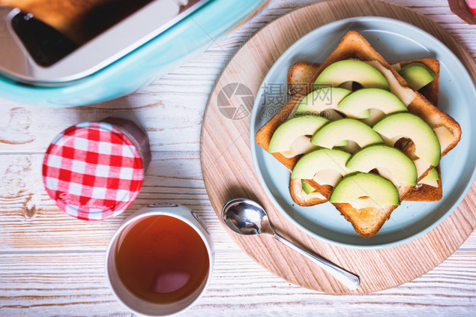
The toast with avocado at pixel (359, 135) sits 0.362 meters from the camera.
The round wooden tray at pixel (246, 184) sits 0.417 meters from the camera.
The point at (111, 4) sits 0.271 meters from the camera.
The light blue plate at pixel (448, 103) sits 0.412 meters from the camera.
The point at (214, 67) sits 0.426 meters from the camera.
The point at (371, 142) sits 0.365 meters from the camera.
